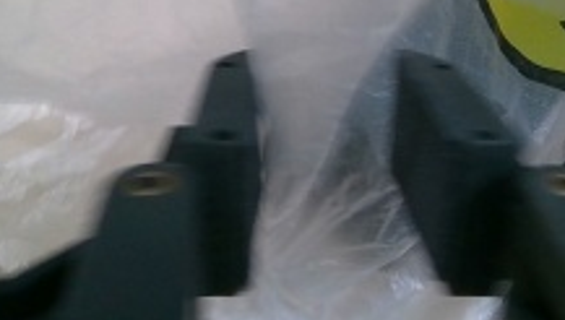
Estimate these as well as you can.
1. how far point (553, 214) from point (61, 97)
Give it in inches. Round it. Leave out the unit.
6
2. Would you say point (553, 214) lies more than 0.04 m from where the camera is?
yes
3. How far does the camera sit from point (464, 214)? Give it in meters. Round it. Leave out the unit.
0.09
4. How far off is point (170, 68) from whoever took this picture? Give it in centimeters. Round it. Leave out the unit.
19
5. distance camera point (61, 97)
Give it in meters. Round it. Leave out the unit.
0.19
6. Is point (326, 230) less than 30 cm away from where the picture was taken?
yes
